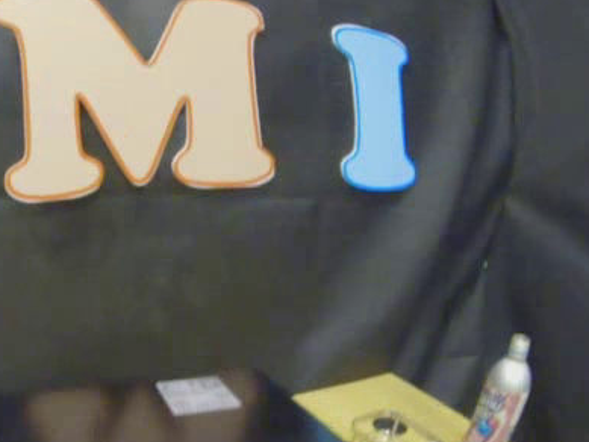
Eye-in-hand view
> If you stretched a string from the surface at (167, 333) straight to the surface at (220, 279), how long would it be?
Approx. 11.1 centimeters
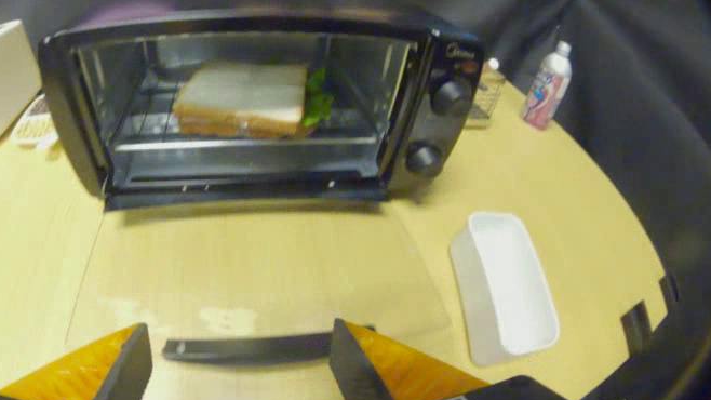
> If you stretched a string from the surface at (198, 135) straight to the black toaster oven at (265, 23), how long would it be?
Approx. 12.8 centimeters
